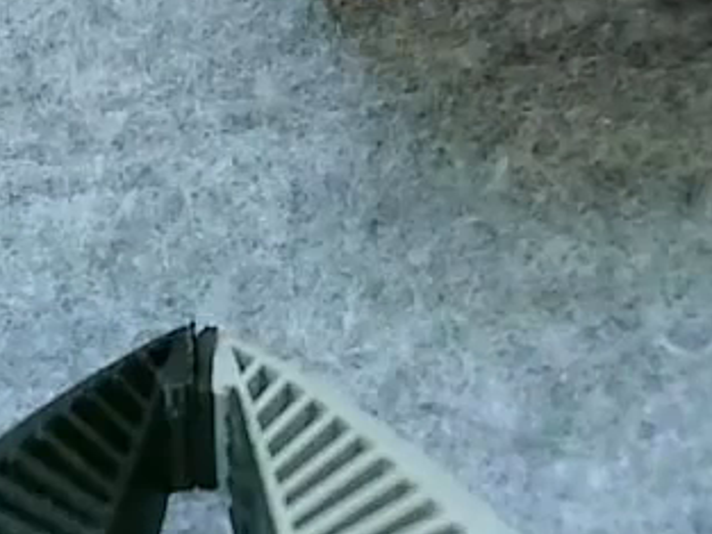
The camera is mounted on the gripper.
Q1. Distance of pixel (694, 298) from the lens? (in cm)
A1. 13 cm

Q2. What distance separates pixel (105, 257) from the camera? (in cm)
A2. 13 cm

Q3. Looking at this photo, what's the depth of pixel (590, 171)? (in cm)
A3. 13 cm

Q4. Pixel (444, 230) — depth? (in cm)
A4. 13 cm

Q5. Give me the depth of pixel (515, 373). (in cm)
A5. 13 cm

